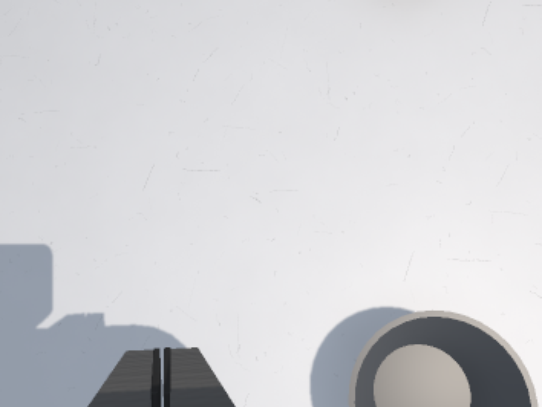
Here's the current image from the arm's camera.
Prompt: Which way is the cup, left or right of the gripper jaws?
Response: Right.

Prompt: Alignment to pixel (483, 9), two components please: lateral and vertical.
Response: Right 21.1 cm, then up 10.9 cm.

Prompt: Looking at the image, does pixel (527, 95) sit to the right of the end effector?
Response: Yes.

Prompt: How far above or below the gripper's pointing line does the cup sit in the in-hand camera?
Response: Down 11.9 cm.

